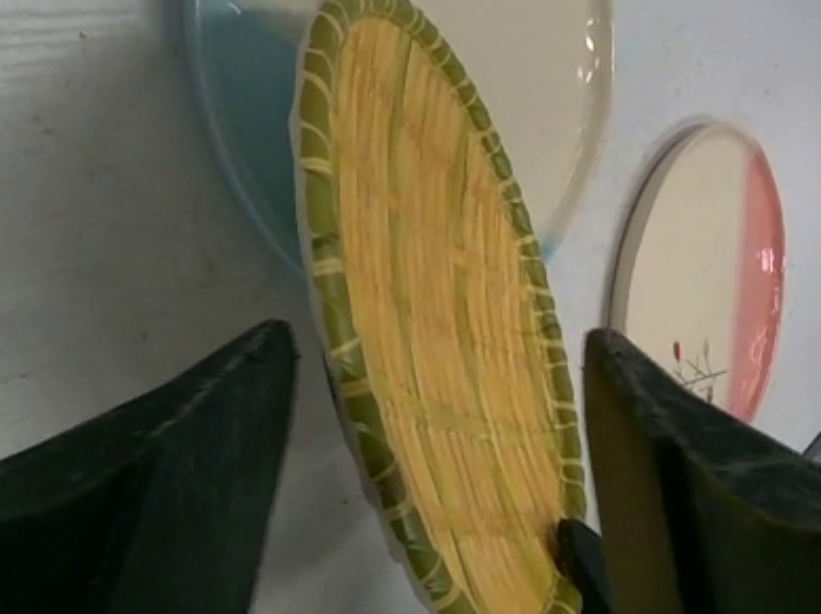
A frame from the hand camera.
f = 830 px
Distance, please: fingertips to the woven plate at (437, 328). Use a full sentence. The woven plate at (437, 328) lies roughly 4.7 centimeters from the fingertips.
